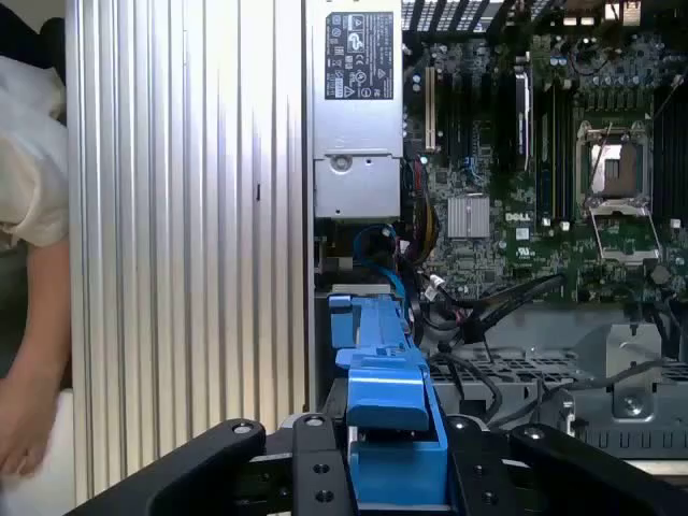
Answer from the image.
nearer item, the spot at (226,210) vs the spot at (410,491)	The spot at (410,491)
camera depth of the spot at (177,456)	9.4 centimetres
depth to the spot at (410,414)	10.4 centimetres
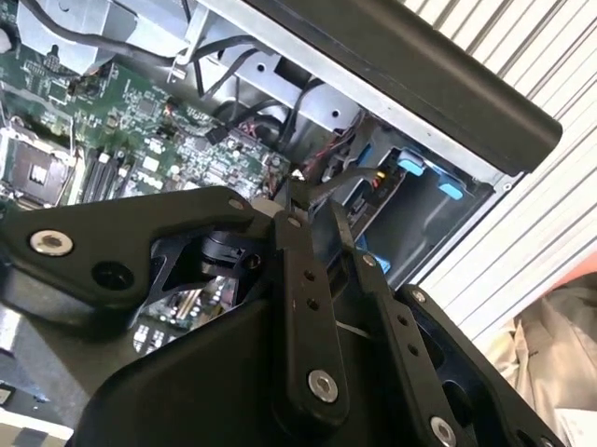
nearer item, the spot at (304,155) vs the spot at (383,76)	The spot at (383,76)
camera depth of the spot at (484,52)	33.5 centimetres
depth to the spot at (237,150)	35.7 centimetres
